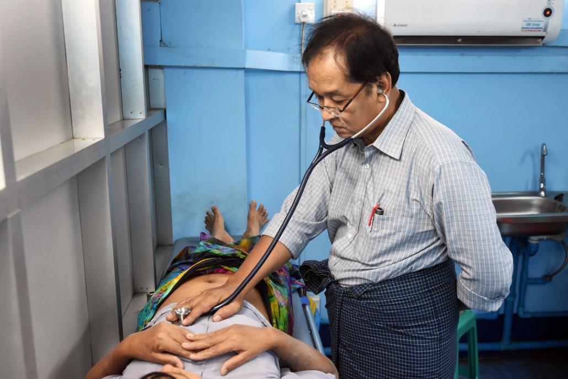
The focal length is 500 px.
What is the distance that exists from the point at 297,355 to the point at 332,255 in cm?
31

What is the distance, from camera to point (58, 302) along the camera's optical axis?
1.20 m

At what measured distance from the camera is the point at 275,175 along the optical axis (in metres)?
2.40

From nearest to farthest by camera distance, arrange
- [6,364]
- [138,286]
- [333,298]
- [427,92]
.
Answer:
1. [6,364]
2. [333,298]
3. [138,286]
4. [427,92]

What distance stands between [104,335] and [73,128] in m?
0.61

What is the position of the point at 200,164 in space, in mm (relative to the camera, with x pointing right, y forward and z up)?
(-376, 2236, 114)

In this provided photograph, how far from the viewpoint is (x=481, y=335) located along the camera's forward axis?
8.72 ft

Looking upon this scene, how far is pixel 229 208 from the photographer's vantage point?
7.52 feet

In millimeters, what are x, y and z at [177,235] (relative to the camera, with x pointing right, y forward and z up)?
(-494, 2301, -214)

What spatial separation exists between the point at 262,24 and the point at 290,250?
4.17 ft

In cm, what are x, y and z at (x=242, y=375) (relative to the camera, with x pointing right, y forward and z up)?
(-8, 98, -37)

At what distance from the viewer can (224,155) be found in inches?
88.3

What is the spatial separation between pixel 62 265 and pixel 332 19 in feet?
2.91

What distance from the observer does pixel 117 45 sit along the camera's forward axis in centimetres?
181

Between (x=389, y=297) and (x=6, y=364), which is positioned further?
(x=389, y=297)

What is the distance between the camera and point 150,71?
215 centimetres

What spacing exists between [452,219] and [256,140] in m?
1.40

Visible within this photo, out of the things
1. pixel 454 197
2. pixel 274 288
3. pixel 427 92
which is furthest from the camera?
pixel 427 92

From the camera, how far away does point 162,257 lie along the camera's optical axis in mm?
2236

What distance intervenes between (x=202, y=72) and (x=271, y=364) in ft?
4.80

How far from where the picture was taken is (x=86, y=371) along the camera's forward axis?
1388 mm

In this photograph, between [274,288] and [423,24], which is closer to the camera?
[274,288]

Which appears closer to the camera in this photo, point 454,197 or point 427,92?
point 454,197
